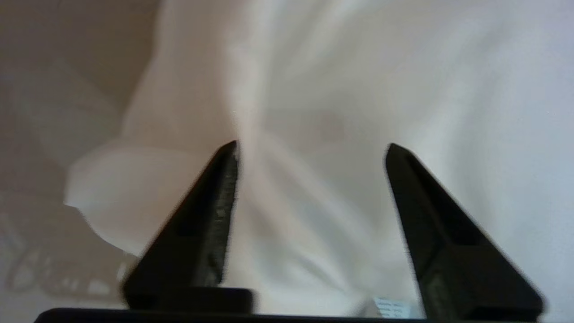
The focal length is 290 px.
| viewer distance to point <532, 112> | 177mm |
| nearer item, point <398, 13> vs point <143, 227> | point <398, 13> |
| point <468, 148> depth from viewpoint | 166mm |
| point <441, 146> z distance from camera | 160mm |
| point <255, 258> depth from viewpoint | 161mm |
